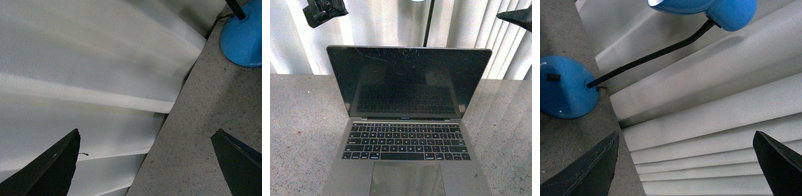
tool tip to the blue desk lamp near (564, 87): 318 millimeters
